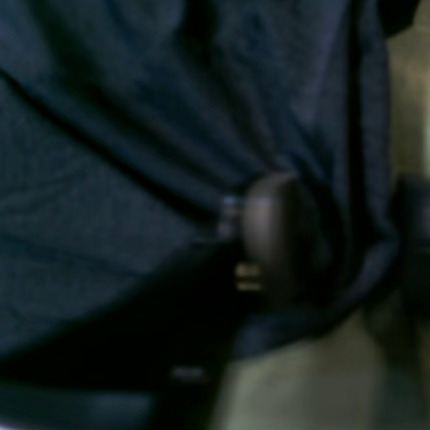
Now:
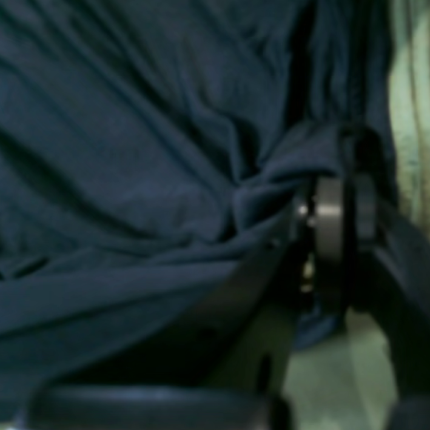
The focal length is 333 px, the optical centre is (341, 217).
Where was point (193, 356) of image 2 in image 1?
on the gripper
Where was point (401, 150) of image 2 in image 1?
out of view
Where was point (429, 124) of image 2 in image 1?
out of view
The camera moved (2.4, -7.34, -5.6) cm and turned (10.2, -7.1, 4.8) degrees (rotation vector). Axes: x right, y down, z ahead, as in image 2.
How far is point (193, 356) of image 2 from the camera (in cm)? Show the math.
Same point in image 1: it moves with the camera, so can't triangulate
Estimated depth ≈ 5.0 cm
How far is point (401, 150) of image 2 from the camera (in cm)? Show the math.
Same point in image 1: out of view, so can't triangulate
Estimated depth ≈ 19.6 cm
